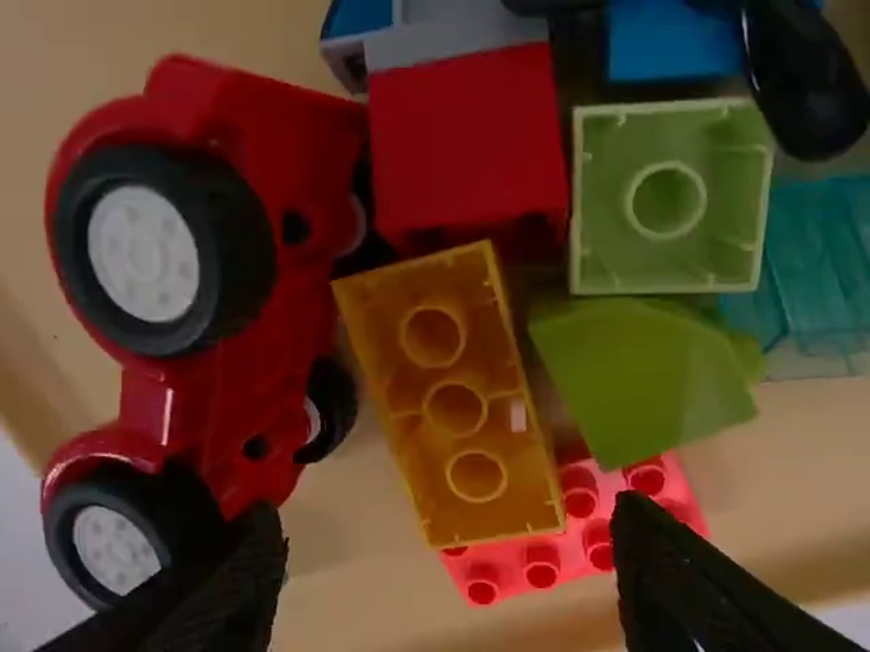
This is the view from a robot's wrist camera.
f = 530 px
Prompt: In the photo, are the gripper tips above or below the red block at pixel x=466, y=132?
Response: below

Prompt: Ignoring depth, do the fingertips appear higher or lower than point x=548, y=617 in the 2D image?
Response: higher

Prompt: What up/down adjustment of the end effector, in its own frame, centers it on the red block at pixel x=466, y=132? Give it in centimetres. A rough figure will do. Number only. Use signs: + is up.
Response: 6

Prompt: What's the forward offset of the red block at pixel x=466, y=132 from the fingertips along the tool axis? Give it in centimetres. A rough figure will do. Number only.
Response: 3

